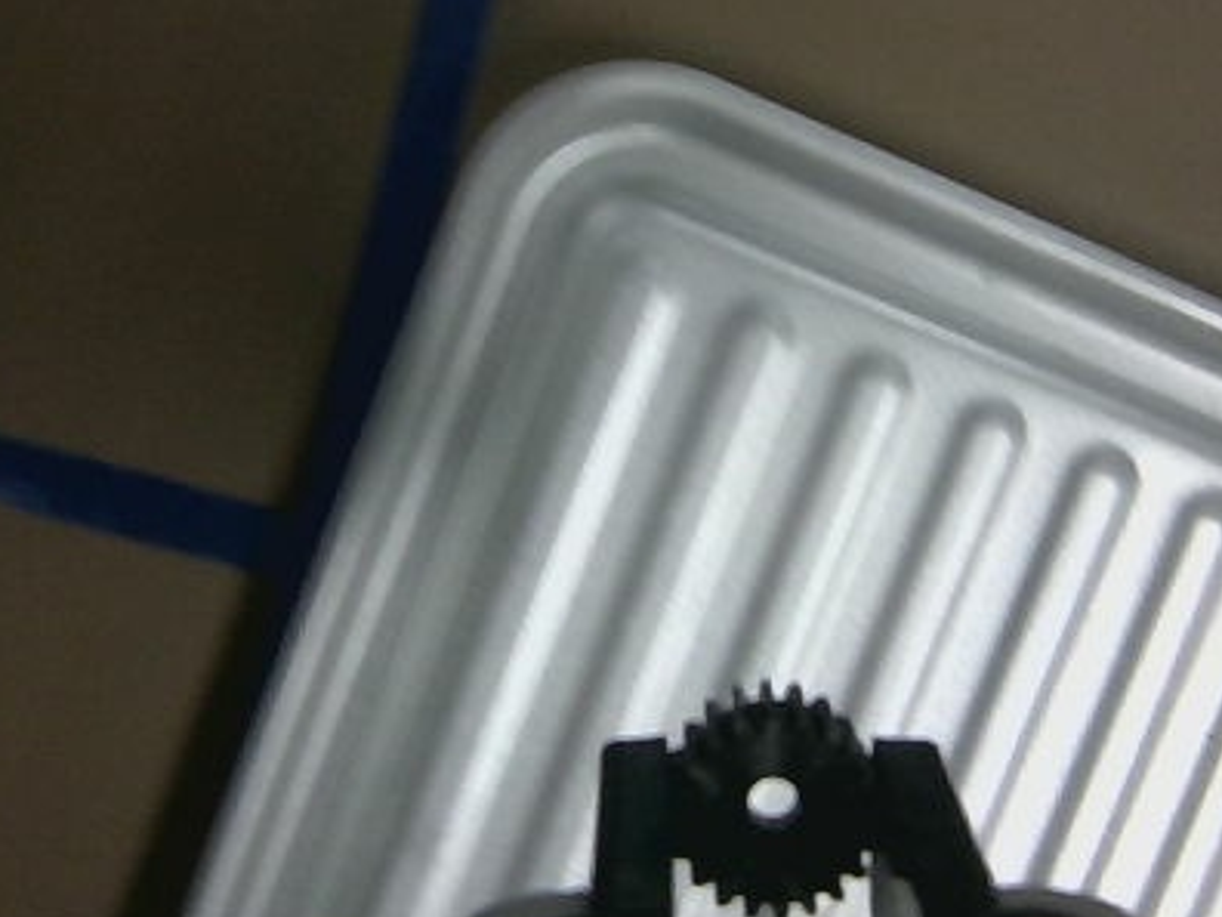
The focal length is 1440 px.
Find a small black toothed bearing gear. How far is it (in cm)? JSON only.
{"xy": [769, 776], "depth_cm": 14.8}
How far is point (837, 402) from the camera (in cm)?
22.2
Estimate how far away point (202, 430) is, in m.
0.211
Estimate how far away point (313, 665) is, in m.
0.213
